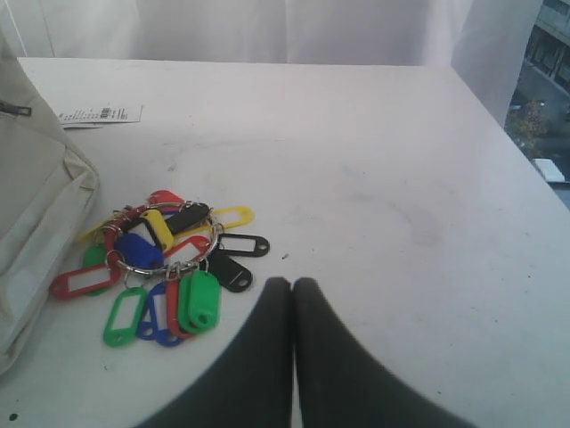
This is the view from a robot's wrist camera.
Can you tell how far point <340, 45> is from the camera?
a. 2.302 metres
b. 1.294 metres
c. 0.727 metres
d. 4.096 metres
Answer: c. 0.727 metres
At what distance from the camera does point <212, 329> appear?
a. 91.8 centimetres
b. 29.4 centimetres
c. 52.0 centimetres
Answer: b. 29.4 centimetres
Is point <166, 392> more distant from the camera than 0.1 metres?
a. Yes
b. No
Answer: a. Yes
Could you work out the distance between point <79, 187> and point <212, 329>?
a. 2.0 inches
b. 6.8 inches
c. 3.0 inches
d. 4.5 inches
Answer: b. 6.8 inches
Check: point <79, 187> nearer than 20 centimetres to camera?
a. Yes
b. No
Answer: b. No
